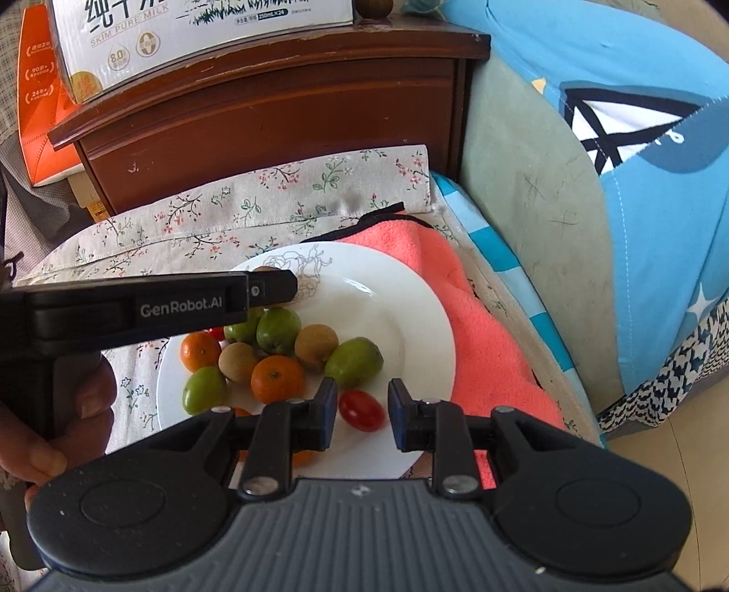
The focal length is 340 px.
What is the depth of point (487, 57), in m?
0.26
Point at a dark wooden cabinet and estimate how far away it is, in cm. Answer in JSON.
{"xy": [283, 119], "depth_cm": 30.3}
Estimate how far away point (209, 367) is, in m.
0.20
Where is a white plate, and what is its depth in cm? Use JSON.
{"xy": [410, 318], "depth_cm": 21.7}
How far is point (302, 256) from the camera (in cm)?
26.7
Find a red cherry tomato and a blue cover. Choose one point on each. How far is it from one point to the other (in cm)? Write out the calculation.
Red cherry tomato: pixel (361, 410), depth ≈ 16.7 cm
Blue cover: pixel (638, 181), depth ≈ 13.0 cm
Gap in the image plane ≈ 19.5 cm
Depth gap = 16.7 − 13.0 = 3.7 cm
Total distance = √(gap in the image plane² + depth gap²) = √(19.5² + 3.7²) = 19.8 cm
